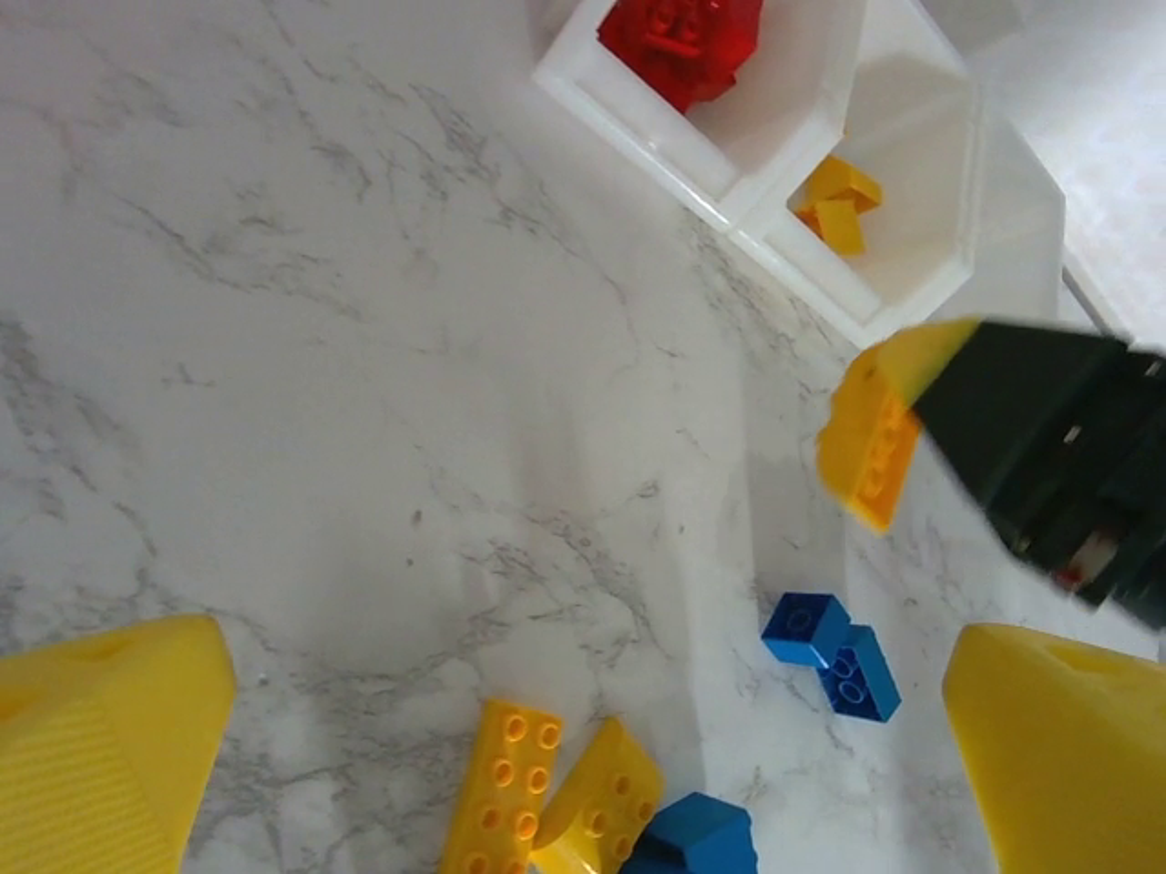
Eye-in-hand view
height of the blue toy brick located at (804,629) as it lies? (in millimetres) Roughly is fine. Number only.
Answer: 32
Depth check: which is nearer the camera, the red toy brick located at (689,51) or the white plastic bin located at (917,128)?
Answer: red toy brick
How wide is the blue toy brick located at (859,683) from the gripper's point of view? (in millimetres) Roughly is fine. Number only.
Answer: 35
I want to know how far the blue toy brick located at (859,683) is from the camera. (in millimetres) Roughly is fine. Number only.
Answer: 372
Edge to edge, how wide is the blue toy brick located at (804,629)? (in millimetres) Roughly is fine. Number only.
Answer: 35
